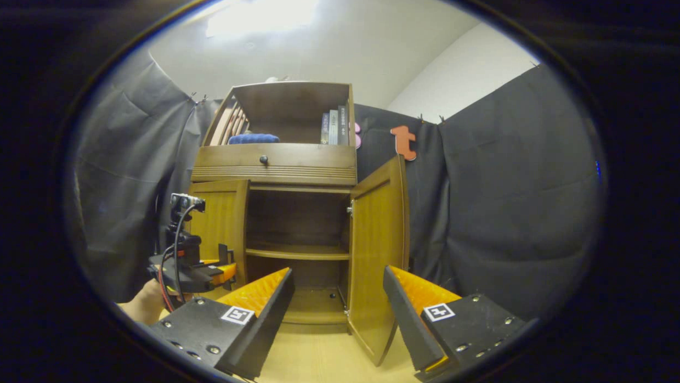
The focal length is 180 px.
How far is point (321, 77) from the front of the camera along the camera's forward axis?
193.9cm

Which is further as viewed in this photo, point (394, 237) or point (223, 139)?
point (223, 139)

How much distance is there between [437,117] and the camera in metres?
1.297

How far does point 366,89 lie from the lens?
7.319 feet

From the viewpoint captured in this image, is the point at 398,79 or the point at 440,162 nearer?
the point at 440,162

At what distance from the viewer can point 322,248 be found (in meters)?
0.652

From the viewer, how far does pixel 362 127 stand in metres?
1.085

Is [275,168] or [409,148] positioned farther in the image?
[409,148]

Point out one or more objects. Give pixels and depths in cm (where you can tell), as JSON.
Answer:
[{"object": "wooden shoe cabinet", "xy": [276, 170], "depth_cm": 51.1}, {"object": "wooden floor", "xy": [313, 357]}]

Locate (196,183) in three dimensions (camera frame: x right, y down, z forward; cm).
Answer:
(-48.4, -3.5, 44.9)

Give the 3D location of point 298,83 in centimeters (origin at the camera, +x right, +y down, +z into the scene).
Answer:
(-19.4, -59.1, 67.7)

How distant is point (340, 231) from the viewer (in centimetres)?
83.4

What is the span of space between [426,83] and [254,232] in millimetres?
2473

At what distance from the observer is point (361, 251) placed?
42.0 cm

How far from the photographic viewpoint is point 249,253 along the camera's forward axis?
1.444 feet

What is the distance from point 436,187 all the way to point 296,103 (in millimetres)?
1039

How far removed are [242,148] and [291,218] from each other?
0.452 m

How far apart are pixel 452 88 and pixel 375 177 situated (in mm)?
1764
